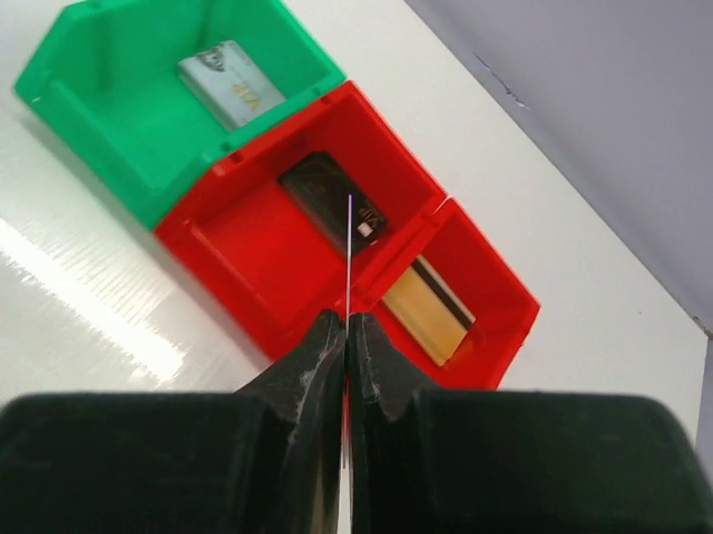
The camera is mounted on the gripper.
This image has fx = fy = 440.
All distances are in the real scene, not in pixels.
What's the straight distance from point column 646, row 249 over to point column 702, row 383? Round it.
Approximately 8 in.
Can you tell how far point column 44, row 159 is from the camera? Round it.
11 in or so.
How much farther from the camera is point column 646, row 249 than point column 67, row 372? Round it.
The gap is 14 in.
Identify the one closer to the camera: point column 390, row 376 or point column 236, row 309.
Going with point column 390, row 376.
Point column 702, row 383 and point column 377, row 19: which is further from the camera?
Point column 702, row 383.
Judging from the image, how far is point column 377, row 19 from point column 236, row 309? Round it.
Best guess: 15 in.
